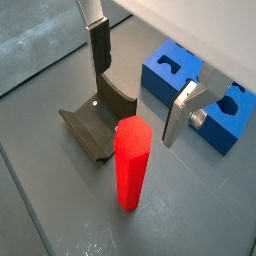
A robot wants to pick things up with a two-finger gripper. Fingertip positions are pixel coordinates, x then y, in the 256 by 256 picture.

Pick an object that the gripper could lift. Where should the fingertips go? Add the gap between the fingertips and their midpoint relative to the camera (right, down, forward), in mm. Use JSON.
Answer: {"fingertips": [[107, 152], [156, 161]], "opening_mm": 61, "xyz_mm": [8, 27, 193]}

